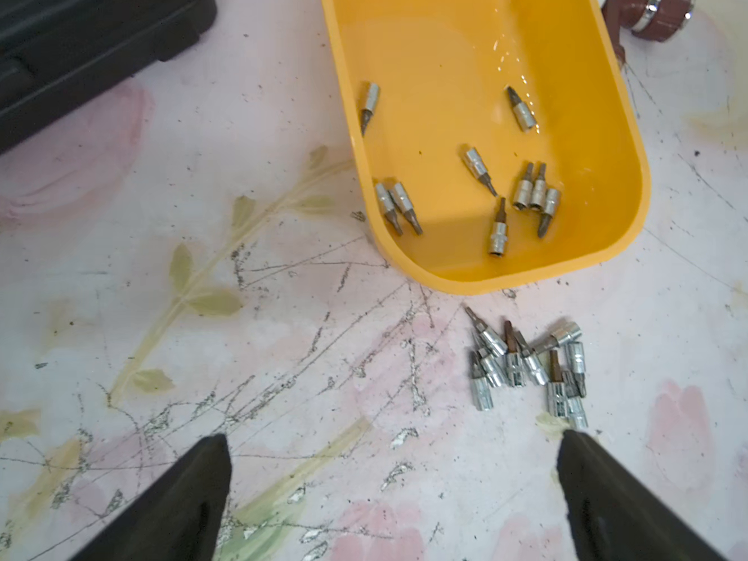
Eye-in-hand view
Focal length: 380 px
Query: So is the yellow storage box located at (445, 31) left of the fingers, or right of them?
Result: right
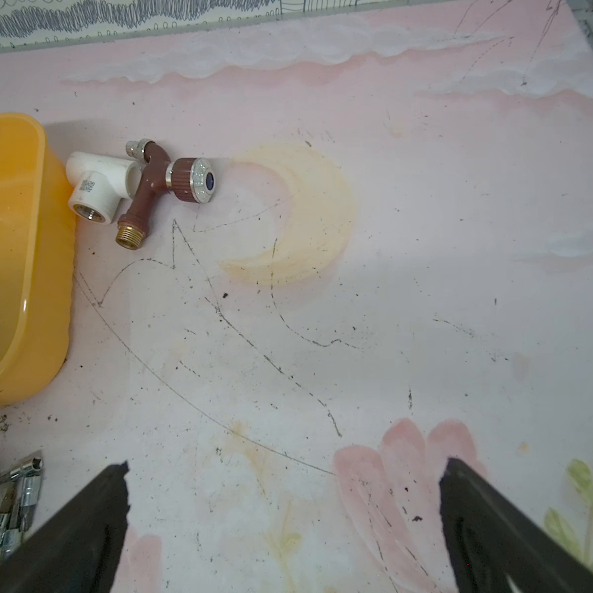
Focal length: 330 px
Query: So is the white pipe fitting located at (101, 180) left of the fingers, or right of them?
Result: left
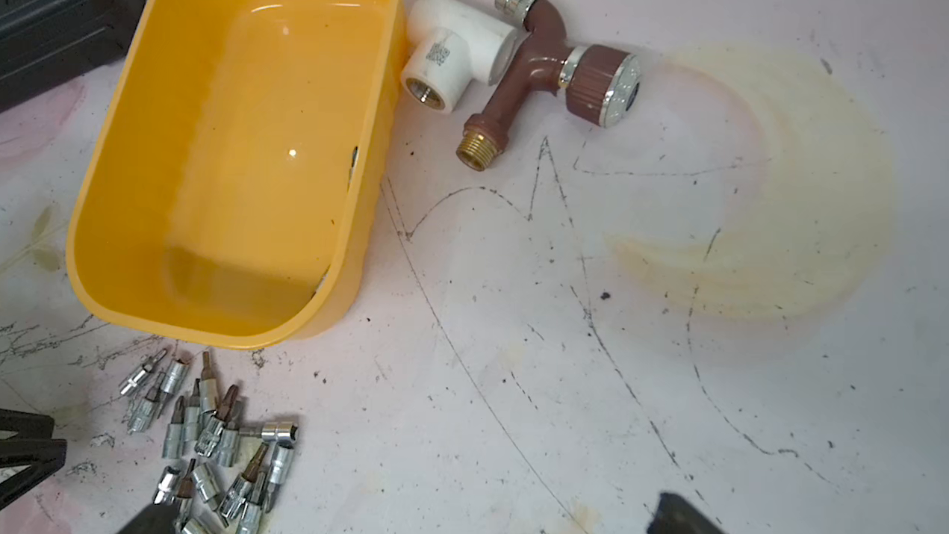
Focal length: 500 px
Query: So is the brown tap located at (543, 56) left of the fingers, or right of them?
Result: right
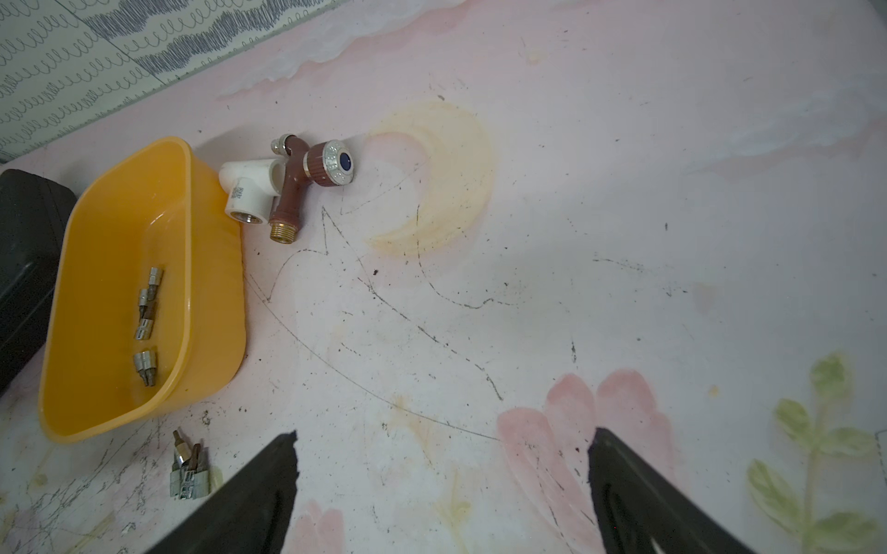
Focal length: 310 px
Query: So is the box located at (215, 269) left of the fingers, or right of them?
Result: left
